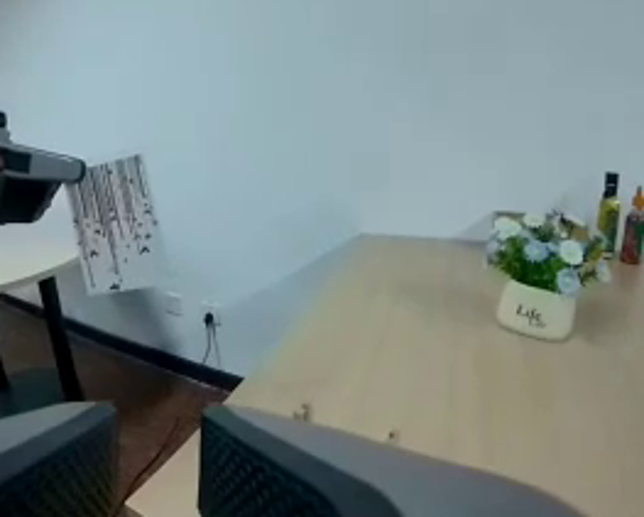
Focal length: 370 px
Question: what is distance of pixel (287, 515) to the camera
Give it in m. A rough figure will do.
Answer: Around 0.08 m

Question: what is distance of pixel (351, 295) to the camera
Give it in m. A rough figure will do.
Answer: Around 0.77 m

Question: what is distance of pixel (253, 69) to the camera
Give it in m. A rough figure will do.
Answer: Around 1.06 m

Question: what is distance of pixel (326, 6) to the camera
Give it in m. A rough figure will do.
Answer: Around 0.96 m

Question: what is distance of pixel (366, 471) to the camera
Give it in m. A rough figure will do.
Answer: Around 0.08 m

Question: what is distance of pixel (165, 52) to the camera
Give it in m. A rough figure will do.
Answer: Around 1.10 m

